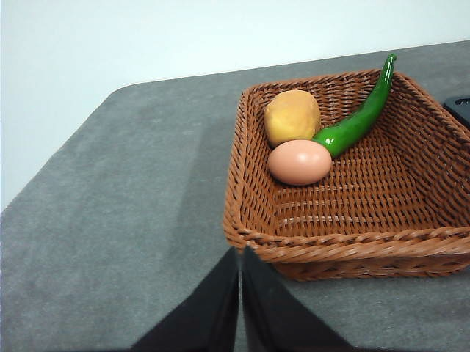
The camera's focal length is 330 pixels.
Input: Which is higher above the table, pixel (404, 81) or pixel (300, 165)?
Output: pixel (404, 81)
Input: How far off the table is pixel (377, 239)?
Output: roughly 0.061 m
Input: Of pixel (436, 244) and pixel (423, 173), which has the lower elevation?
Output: pixel (423, 173)
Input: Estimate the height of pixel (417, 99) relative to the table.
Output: roughly 0.060 m
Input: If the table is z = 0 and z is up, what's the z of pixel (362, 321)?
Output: roughly 0.000 m
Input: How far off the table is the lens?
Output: roughly 0.207 m
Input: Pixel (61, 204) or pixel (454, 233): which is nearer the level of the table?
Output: pixel (61, 204)
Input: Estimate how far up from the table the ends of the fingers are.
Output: roughly 0.114 m
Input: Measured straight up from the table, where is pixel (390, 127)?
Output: roughly 0.021 m
